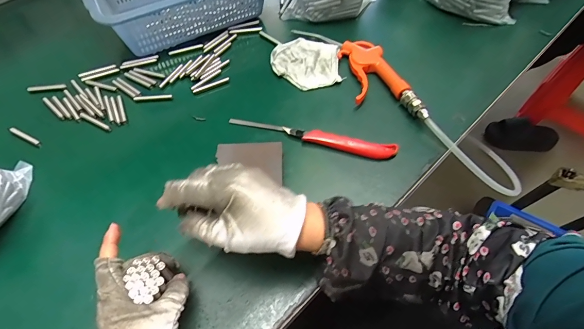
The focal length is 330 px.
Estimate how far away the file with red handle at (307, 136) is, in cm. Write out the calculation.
Edges: (229, 123), (397, 153)
Real size ≈ 23.0 cm
Apparent size = √((397 - 229)² + (153 - 123)²) = 171 px
Depth = focal length × real size / apparent size = 330 × 23.0 / 171 = 44.4 cm
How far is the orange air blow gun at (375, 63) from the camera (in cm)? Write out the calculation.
Edges: (362, 40), (422, 120)
Real size ≈ 15.0 cm
Apparent size = √((422 - 362)² + (120 - 40)²) = 100 px
Depth = focal length × real size / apparent size = 330 × 15.0 / 100 = 49.5 cm
